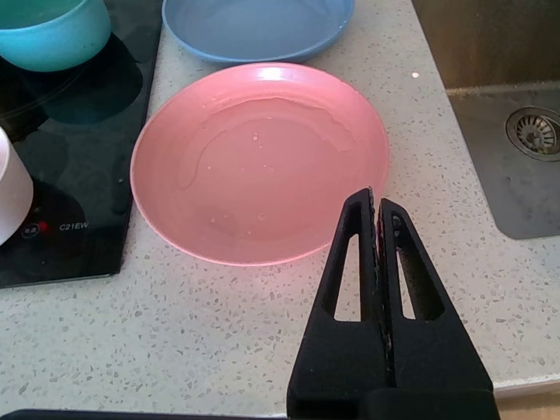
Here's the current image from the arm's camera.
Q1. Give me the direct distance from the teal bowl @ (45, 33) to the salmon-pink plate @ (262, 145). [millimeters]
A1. 232 millimetres

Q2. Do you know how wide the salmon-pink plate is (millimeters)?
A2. 192 millimetres

